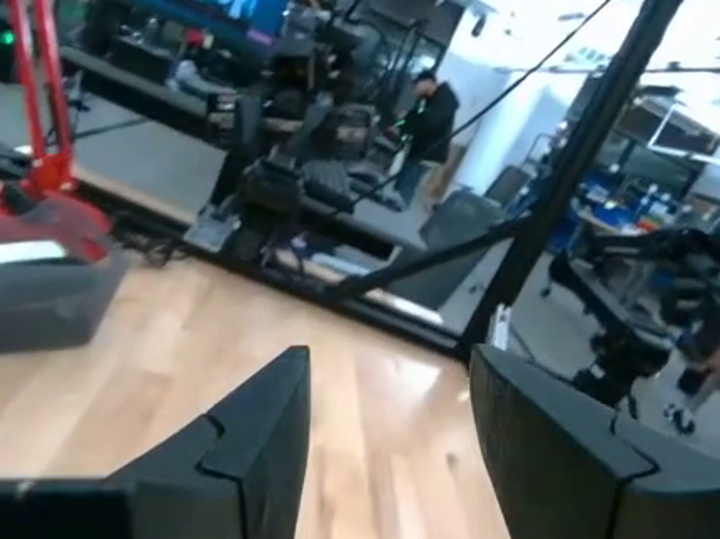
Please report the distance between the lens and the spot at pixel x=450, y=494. 496 millimeters
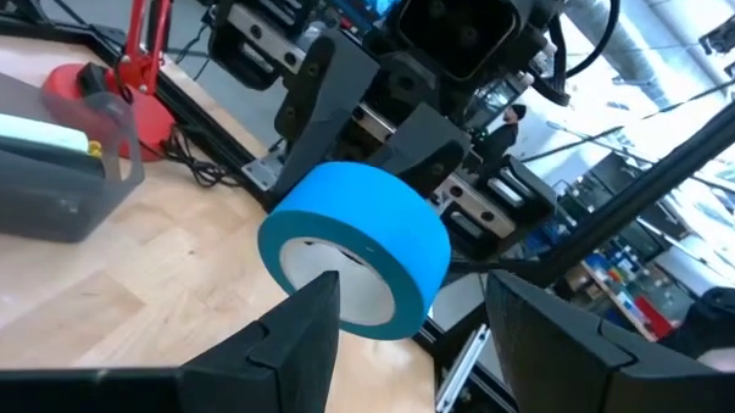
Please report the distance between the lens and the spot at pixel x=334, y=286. 96 millimeters
